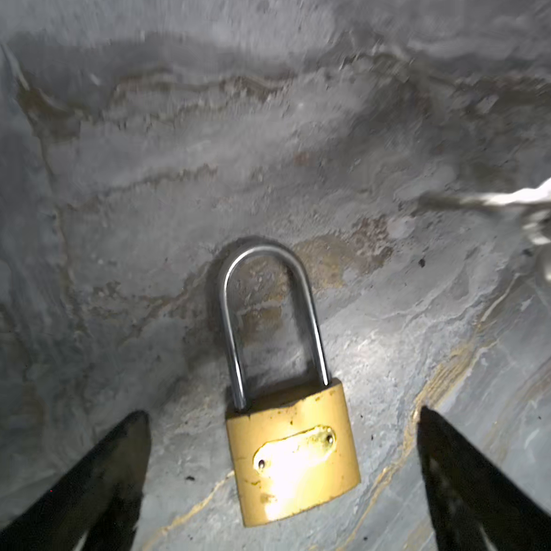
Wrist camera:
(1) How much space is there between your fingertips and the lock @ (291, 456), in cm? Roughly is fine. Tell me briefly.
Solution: 6 cm.
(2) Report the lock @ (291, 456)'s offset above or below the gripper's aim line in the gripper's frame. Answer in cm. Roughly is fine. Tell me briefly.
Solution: The gripper should go 5 cm down.
